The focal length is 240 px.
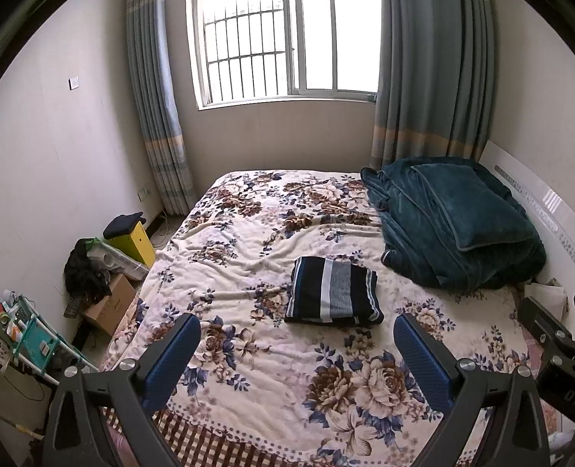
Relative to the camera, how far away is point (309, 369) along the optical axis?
584 mm

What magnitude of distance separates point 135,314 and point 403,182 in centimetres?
135.2

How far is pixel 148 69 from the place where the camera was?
1213mm

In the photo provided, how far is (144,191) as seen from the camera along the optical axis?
1799 millimetres

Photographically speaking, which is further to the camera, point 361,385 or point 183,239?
point 183,239

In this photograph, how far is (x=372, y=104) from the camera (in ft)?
4.440

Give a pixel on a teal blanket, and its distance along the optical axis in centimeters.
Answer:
(455, 222), 74.0 centimeters

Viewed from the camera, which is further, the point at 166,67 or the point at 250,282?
the point at 166,67

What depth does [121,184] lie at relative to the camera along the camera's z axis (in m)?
1.520

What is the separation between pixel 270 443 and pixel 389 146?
165.9 cm

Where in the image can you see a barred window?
[286, 43]

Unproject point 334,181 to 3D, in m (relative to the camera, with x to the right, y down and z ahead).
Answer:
(0.281, -0.315, 1.375)

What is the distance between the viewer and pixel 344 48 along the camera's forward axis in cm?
123.0

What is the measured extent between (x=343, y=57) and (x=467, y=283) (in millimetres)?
1576

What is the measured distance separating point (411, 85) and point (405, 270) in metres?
1.184

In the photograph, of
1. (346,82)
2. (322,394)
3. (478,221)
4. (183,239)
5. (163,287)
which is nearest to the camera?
(322,394)

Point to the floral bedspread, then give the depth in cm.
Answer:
(232,254), 96.2 cm

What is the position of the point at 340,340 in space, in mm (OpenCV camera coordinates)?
(161, 329, 655)

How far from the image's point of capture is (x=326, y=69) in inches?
54.42

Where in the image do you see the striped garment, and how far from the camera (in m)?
(334, 291), 0.706 m

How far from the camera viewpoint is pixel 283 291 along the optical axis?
0.802 m
